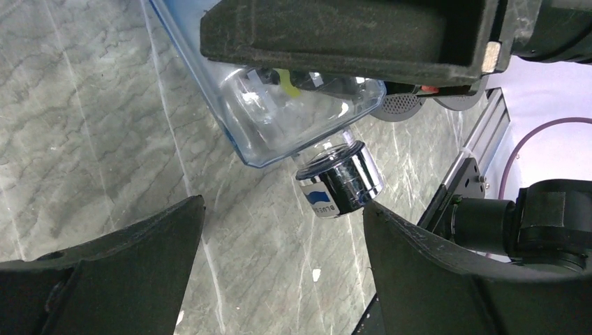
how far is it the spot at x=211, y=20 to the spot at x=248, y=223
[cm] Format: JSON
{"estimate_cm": 13.7}

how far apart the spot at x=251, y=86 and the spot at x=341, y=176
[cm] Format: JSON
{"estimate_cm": 4.6}

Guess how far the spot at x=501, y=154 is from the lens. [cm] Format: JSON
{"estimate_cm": 50.7}

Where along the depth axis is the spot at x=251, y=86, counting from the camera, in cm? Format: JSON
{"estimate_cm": 10.4}

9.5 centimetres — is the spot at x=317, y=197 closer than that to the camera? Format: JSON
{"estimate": false}

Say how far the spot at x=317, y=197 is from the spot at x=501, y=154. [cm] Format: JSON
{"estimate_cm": 51.8}

